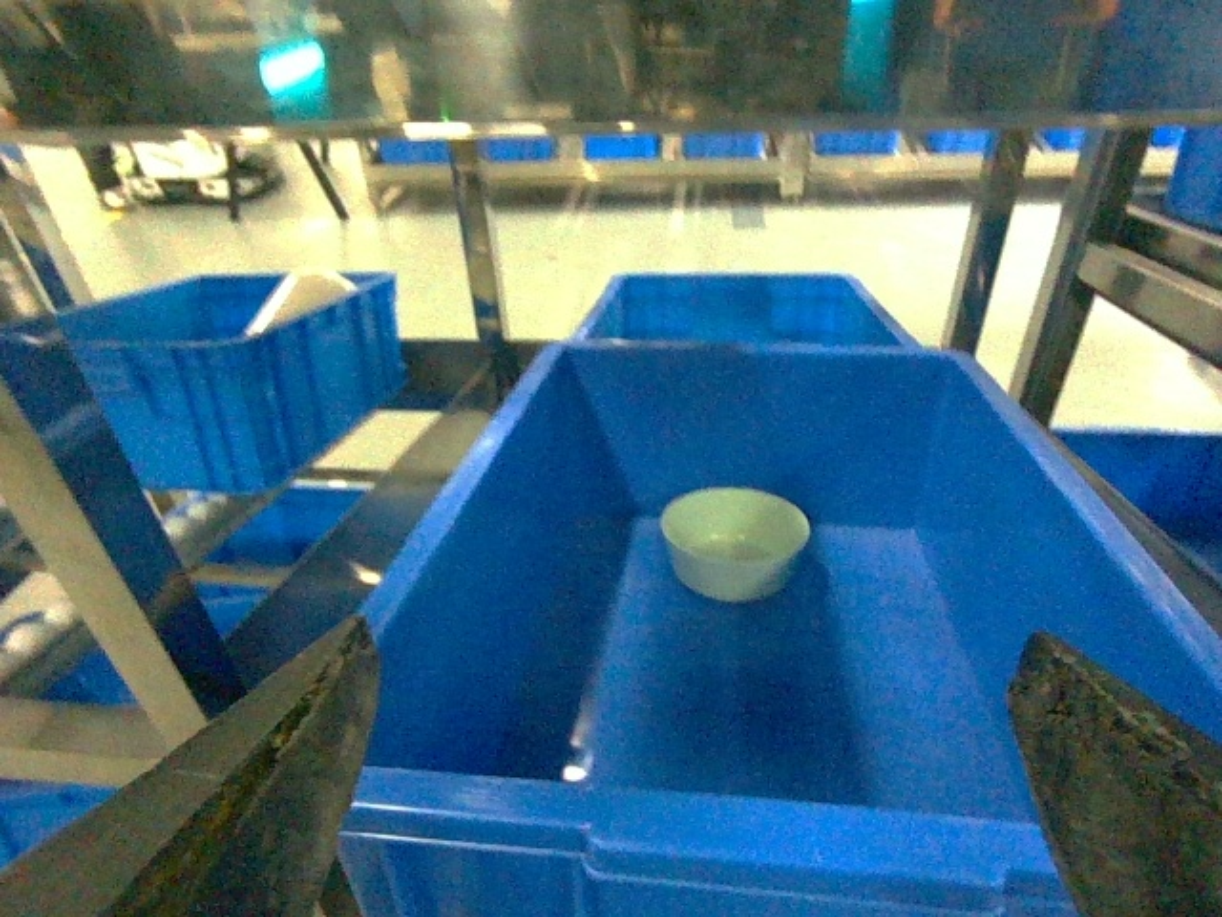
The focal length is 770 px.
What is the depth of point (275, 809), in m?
0.075
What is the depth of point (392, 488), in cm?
75.2
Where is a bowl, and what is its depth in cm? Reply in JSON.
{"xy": [736, 541], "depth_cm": 67.0}
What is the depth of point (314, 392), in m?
0.887
